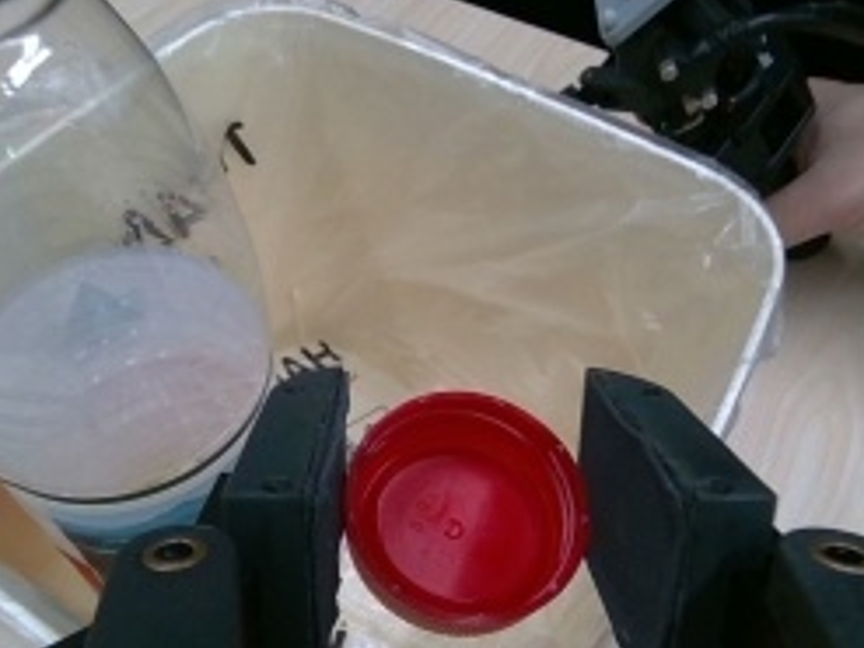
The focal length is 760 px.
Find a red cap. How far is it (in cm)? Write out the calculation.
Position in the image: (466, 499)
Endpoints: (466, 394), (466, 632)
Span in the image = 632 − 394 = 238 px
True span ≈ 2.7 cm
Distance = focal length × true span ÷ span in the image = 760 × 2.7 ÷ 238 = 8.6 cm
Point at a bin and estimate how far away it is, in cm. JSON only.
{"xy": [501, 246], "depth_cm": 22.2}
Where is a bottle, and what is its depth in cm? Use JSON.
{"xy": [61, 278], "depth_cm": 10.9}
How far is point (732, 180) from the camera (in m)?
0.171
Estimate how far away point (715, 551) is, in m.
0.076
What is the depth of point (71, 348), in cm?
11.6
